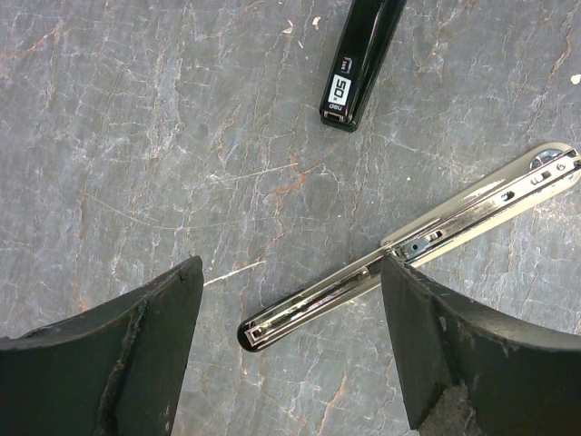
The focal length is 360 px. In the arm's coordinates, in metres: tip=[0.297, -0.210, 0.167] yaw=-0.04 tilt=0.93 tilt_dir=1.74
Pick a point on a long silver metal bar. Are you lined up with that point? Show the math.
Long silver metal bar: at (549, 168)
Spot straight below the gripper: (341, 247)
Gap right in the picture: about 0.155 m
Gap up in the picture: about 0.059 m
Picture right, in the arm's axes = (cos(yaw), sin(yaw)) = (cos(-0.04), sin(-0.04)) = (0.999, -0.040)
Picture up, in the arm's axes = (-sin(yaw), cos(yaw)) = (0.040, 0.999)
Move = gap right * picture right + gap up * picture up = 0.155 * (0.999, -0.040) + 0.059 * (0.040, 0.999) = (0.157, 0.053) m
Goal = tip + move = (0.297, -0.210) + (0.157, 0.053) = (0.454, -0.157) m
Length of the move = sqrt(0.157^2 + 0.053^2) = 0.166 m
Lined up (within 0.02 m)? 0.166 >= 0.02, so no
